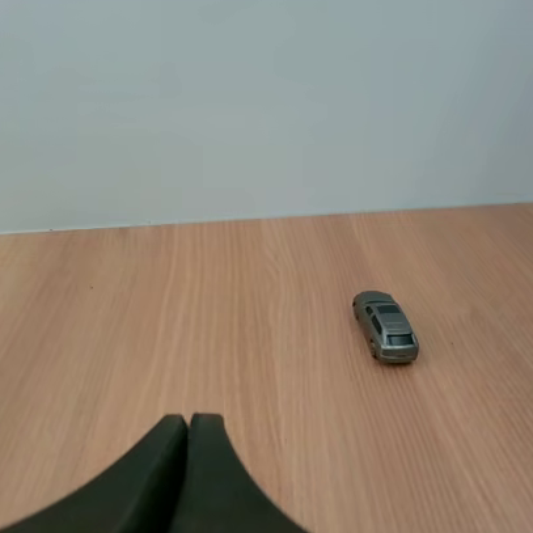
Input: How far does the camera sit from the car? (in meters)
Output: 0.313m
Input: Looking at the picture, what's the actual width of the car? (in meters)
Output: 0.028m
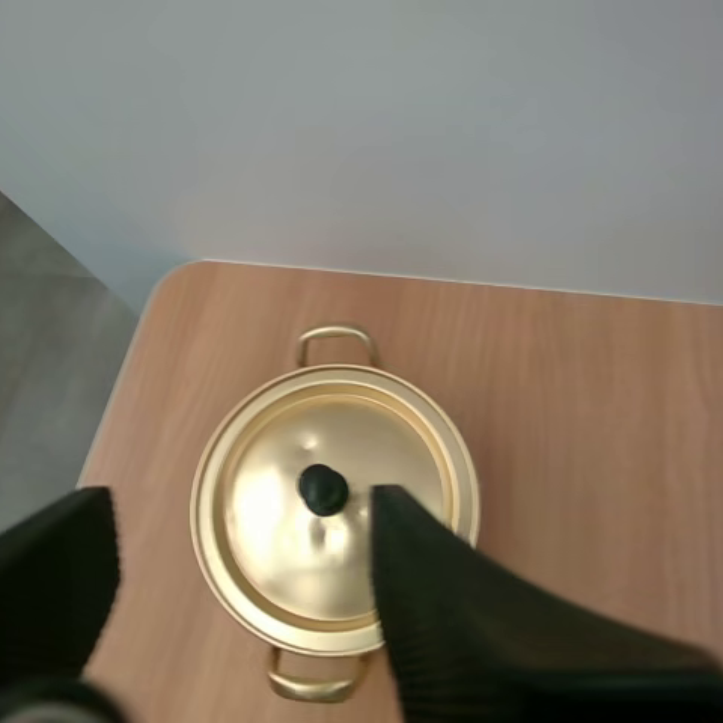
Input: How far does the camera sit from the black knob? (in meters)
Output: 0.323m
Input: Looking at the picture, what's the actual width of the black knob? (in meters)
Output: 0.028m
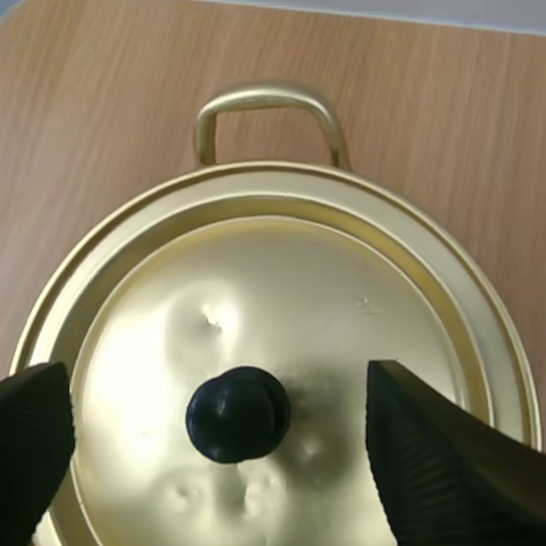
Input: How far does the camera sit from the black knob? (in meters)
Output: 0.143m
